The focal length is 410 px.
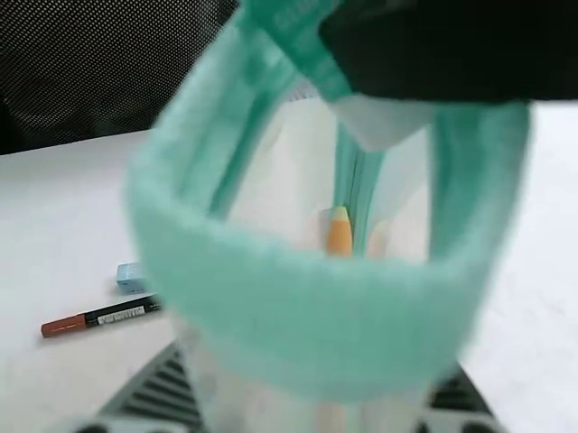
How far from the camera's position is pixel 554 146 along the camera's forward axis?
18.52 inches

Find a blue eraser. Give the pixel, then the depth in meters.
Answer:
(131, 275), 0.286 meters

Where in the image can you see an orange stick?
(339,233)

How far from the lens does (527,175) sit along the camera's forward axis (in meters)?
0.423

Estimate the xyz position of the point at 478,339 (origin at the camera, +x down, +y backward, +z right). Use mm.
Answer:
(81, -271, 125)

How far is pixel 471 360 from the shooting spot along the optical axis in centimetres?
25.9

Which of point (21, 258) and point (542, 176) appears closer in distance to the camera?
point (21, 258)

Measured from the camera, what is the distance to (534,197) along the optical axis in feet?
1.295

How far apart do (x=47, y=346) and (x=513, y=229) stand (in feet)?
1.208

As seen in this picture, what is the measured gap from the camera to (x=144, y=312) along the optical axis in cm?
27.5

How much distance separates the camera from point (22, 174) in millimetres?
389

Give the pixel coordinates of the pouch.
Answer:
(316, 335)

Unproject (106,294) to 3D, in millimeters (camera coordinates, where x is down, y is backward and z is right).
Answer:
(54, -288, -130)

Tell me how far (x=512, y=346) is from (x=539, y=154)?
27.8 cm

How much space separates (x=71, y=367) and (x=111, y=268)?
80mm

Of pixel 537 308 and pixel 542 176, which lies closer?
pixel 537 308

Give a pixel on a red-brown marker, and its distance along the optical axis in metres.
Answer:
(104, 316), 0.268 metres

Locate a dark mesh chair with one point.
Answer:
(91,63)

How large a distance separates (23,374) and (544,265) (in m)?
0.374

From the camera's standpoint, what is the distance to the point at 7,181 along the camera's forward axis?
0.380m

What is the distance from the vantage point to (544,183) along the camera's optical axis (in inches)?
16.30

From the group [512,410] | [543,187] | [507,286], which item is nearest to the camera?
[512,410]
